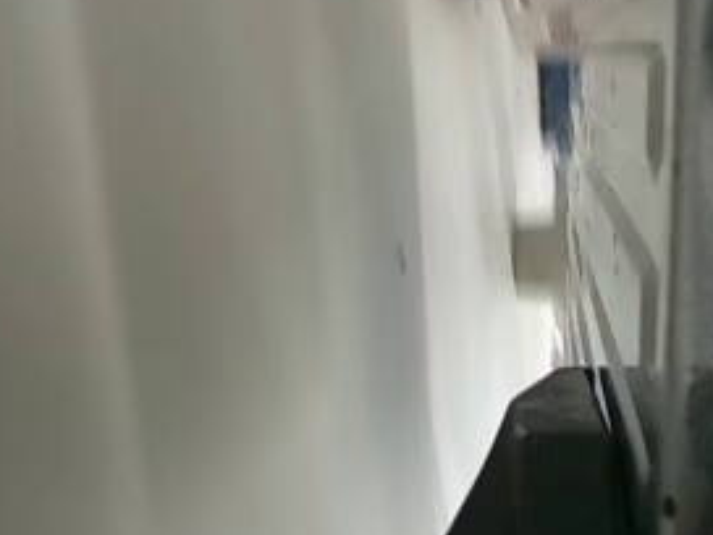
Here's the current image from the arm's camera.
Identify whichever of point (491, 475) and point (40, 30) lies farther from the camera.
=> point (40, 30)
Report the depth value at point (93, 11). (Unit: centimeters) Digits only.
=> 11.2
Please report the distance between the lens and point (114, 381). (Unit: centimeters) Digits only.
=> 11.1
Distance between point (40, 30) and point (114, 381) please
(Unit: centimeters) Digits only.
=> 3.5
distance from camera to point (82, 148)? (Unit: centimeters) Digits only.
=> 10.9
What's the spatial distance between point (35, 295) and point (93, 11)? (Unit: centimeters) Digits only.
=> 3.1
